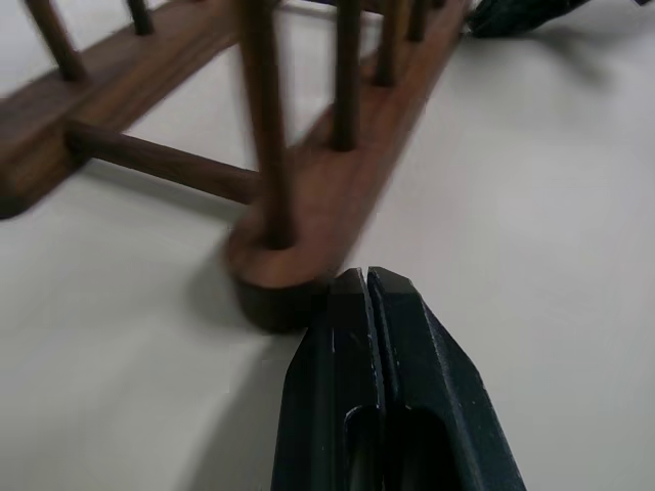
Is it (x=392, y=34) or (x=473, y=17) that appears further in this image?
(x=473, y=17)

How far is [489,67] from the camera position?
188 millimetres

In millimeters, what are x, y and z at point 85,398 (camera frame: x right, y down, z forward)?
(-54, 34, 89)

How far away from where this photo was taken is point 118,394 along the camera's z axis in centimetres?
9.0

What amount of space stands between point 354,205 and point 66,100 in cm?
10.9

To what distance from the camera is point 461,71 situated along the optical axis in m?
0.186

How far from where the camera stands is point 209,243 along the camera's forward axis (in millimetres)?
118

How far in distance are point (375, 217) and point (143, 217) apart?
0.234ft

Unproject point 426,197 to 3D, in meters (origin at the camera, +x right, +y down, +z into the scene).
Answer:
(0.032, -0.016, 0.131)

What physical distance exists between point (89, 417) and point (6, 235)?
6.9cm

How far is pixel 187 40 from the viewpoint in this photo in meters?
0.178

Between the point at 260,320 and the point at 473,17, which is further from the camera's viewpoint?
the point at 473,17

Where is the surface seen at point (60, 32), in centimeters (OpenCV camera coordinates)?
(-9.2, -7.5, 13.8)

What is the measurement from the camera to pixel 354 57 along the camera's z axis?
0.099 m

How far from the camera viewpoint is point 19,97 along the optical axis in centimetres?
13.8

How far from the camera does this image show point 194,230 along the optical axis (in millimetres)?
121

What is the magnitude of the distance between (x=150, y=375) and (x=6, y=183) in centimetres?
7.9

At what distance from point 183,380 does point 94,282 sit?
41 mm

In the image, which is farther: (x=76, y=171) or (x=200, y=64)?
(x=200, y=64)

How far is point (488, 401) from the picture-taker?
61 millimetres

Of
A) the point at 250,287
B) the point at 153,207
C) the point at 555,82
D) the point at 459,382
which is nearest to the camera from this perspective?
the point at 459,382

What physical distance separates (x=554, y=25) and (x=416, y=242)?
0.181 metres

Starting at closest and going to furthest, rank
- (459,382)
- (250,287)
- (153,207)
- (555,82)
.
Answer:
(459,382) → (250,287) → (153,207) → (555,82)
